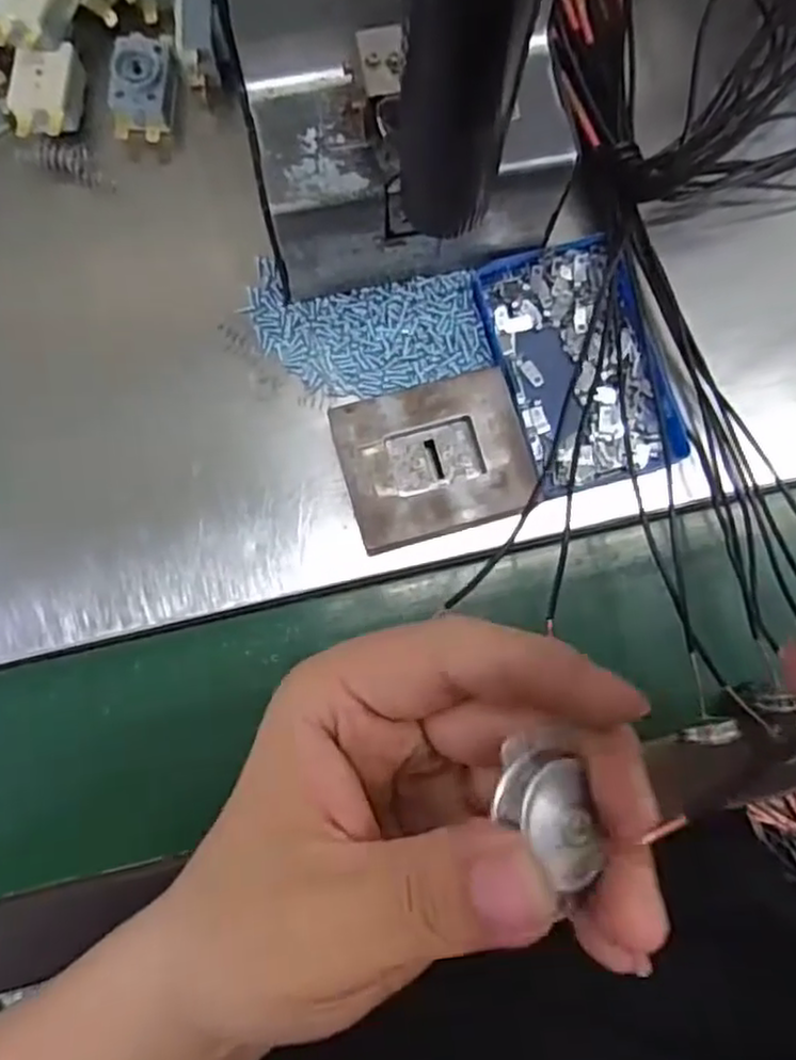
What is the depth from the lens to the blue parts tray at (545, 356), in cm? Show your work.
Opposite edges: (538, 250), (618, 480)
Physical size across the line of sight ≈ 11.3 cm
Apparent size = √((618 - 538)² + (480 - 250)²) = 244 px
Focal length ≈ 740 px
Depth = focal length × physical size / apparent size = 740 × 11.3 / 244 = 34.3 cm
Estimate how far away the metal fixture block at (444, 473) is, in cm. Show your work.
Opposite edges: (346, 483), (524, 432)
Physical size across the line of sight ≈ 8.2 cm
Apparent size = √((524 - 346)² + (483 - 432)²) = 185 px
Depth = focal length × physical size / apparent size = 740 × 8.2 / 185 = 32.8 cm
